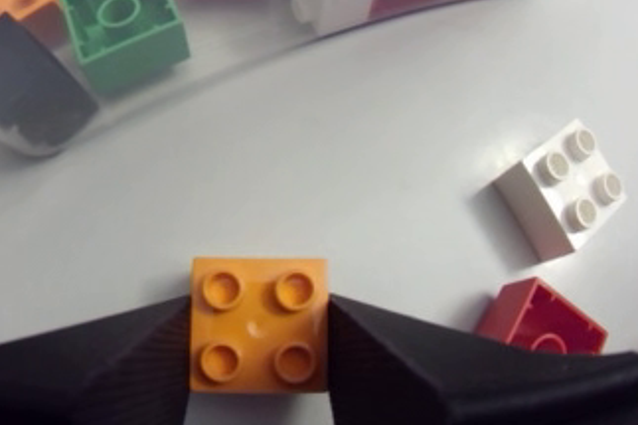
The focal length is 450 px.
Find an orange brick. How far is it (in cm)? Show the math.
Pixel: (259, 309)
Endpoints: (257, 257), (257, 392)
Span in the image = 392 - 257 = 135 px
Real span ≈ 3.1 cm
Distance = focal length · real span / span in the image = 450 · 3.1 / 135 = 10.3 cm
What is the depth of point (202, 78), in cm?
13.3
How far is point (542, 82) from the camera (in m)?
0.140
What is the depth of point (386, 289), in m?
0.119
